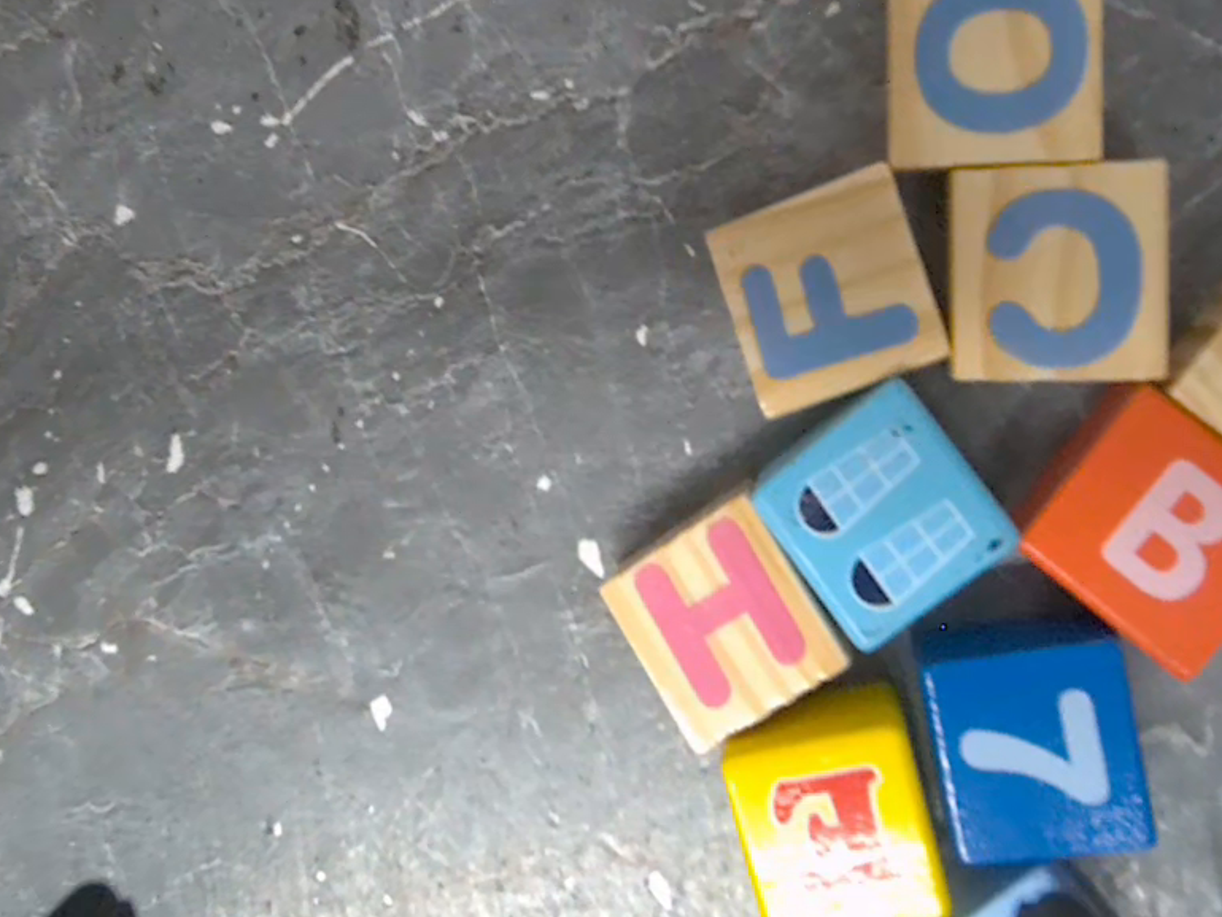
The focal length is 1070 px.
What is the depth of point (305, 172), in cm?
20.1
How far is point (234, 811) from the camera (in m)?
0.211
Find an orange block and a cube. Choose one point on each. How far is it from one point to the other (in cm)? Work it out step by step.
Orange block: pixel (1157, 520), depth ≈ 15.4 cm
Cube: pixel (828, 798), depth ≈ 16.4 cm
Offset across the image ≈ 6.1 cm
Depth offset = 16.4 - 15.4 = 1.0 cm
Straight-line distance = √(offset across the image² + depth offset²) = √(6.1² + 1.0²) = 6.2 cm
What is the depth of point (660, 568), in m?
0.174
